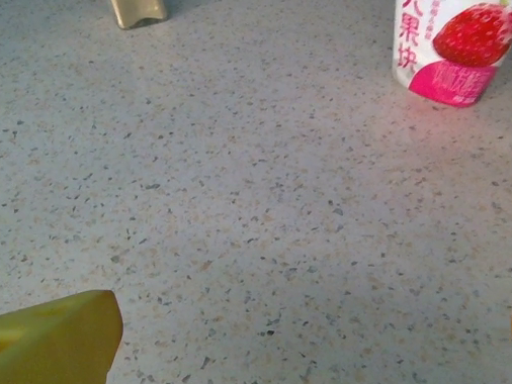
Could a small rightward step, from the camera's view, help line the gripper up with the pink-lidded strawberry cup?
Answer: Yes.
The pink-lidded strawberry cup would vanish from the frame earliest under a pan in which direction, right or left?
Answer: Left.
